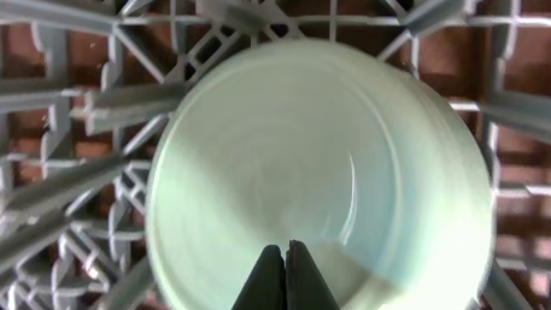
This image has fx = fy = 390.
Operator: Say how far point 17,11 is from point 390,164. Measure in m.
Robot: 0.137 m
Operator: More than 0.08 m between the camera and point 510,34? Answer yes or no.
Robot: yes
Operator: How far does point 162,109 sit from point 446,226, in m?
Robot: 0.117 m
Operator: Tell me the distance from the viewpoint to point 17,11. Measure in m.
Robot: 0.136 m
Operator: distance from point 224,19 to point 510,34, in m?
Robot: 0.120 m
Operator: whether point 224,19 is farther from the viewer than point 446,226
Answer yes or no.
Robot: yes
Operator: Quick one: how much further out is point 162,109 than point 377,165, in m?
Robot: 0.058 m
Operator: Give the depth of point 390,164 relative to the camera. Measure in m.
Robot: 0.105 m
